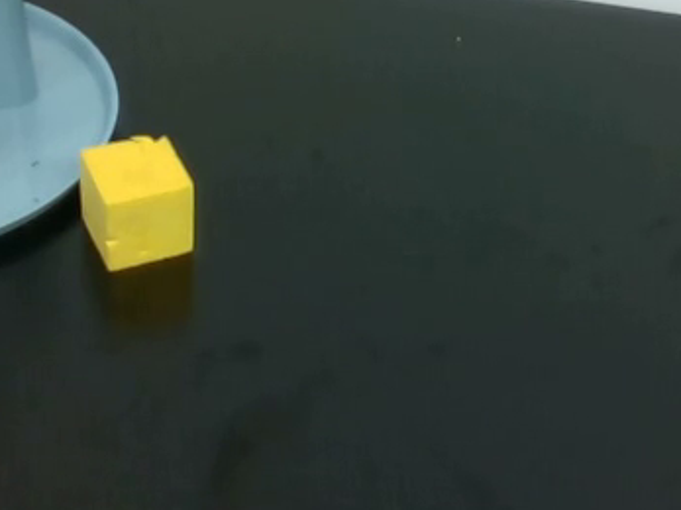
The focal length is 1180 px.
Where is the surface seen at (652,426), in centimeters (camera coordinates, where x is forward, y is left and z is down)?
(35.8, -9.4, 5.2)

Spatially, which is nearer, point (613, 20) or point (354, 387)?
point (354, 387)

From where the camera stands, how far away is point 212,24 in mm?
479

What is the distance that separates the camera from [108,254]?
1.228 feet

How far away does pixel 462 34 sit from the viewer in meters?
0.496

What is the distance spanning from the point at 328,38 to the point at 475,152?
8.6 centimetres

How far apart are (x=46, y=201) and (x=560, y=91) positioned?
210mm

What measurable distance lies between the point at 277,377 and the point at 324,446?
0.027 m

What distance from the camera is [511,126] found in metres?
0.454

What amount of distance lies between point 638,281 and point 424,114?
0.351ft

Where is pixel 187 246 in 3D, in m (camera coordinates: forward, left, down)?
(0.387, 0.050, -0.003)

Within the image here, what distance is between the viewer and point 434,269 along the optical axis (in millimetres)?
395

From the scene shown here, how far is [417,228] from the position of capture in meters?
0.408

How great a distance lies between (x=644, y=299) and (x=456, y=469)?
101 mm

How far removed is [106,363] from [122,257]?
0.040 meters

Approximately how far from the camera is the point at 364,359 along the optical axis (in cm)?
36.4

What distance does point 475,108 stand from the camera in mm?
460

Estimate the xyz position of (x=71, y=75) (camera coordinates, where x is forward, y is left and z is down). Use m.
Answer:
(0.437, 0.099, -0.066)

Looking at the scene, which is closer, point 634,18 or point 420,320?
point 420,320

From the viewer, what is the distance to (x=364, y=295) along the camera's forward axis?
38.2 cm
